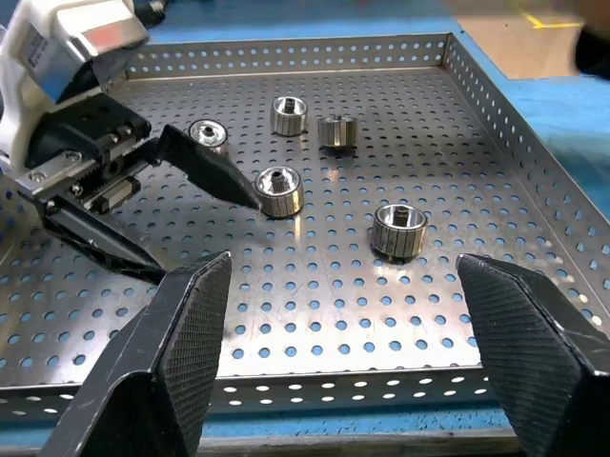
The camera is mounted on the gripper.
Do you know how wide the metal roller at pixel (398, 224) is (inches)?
~1.3 inches
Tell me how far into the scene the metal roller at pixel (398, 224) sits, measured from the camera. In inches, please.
~10.0 inches
